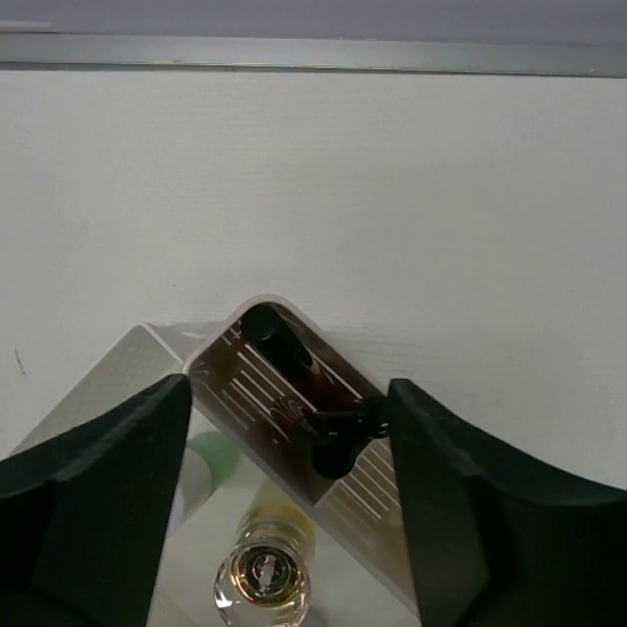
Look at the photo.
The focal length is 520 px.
For someone standing in front of the camera and facing it, is the white box located at x=108, y=388 to their right or left?
Answer: right
Relative to the white box located at x=108, y=388, is steering to the left a move away from or toward it?
Answer: toward
